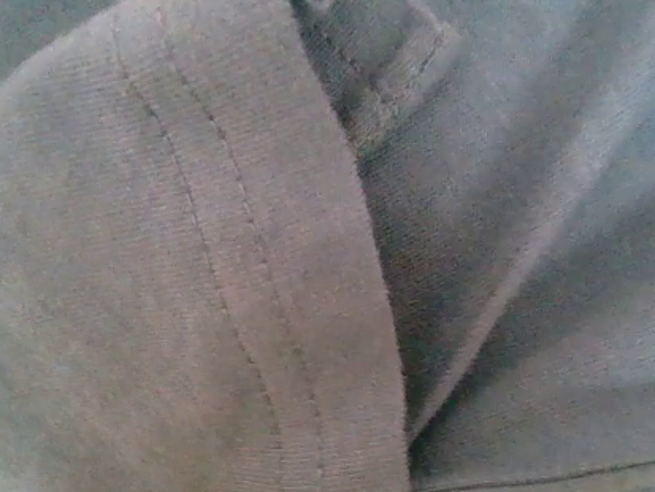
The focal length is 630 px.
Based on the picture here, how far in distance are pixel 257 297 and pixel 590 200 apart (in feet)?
0.149

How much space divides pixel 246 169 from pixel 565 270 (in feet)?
0.146

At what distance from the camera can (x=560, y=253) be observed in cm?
8.4

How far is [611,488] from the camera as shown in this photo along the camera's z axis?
7.7 centimetres

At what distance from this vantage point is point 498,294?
0.083 metres

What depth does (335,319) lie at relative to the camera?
7.9 cm

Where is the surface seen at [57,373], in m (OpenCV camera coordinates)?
(-0.039, 0.018, 0.088)

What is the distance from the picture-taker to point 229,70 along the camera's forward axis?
7.7 cm

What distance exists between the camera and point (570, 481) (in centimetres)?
7.7

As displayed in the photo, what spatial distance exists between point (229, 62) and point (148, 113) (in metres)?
0.012

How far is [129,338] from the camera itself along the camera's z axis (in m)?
0.087

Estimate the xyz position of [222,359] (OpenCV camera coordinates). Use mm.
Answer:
(-14, 15, 82)

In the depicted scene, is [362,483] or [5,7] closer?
[362,483]

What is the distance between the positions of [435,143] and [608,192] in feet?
0.077

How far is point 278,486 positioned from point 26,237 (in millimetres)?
49

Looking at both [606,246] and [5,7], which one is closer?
[606,246]

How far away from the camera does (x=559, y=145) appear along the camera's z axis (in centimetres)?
8.2

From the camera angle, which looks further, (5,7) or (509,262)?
(5,7)

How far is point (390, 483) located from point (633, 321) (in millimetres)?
38

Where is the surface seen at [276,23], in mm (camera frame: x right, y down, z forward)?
(-6, -26, 76)

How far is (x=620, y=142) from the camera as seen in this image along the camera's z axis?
0.081 meters
